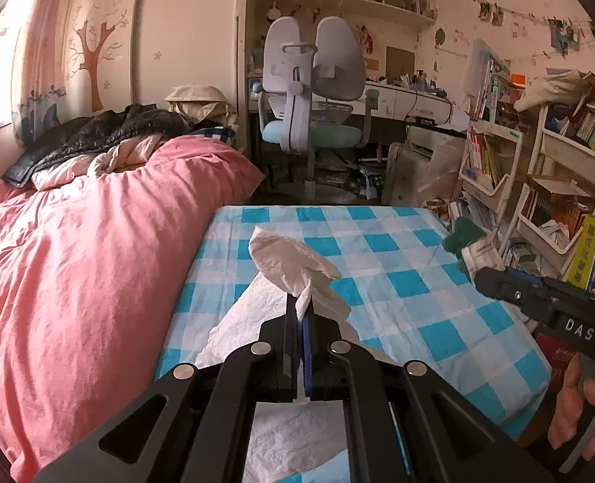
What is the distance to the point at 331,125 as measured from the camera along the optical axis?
31.73 inches

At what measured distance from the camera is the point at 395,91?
1.130m

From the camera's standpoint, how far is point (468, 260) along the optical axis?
14.6 cm

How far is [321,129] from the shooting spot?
2.580 feet

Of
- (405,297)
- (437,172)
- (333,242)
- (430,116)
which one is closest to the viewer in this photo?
(405,297)

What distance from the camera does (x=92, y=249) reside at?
0.286 metres

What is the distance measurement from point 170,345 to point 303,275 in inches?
8.43

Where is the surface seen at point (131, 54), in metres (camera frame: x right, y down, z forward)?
(-0.915, -1.027, 0.821)

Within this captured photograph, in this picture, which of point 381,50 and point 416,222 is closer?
point 416,222

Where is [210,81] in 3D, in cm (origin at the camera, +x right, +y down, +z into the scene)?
(-44.2, -81.9, 101.6)

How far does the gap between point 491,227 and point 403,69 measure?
4.618 ft

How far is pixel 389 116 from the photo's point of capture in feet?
3.978

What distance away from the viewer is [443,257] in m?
0.396

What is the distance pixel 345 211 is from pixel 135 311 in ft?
1.453

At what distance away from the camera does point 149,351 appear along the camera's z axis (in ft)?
0.703

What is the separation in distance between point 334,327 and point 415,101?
1.513 meters

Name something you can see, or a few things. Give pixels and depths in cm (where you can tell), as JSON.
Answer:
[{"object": "green scrap", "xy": [462, 237], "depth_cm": 15.1}, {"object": "white desk chair", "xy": [312, 97]}, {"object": "blue-and-white checked cloth", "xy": [396, 281], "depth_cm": 34.8}, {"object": "crumpled white tissue", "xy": [292, 261], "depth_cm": 11.9}, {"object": "pink duvet", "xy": [76, 265]}]

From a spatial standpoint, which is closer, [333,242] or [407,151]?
[333,242]
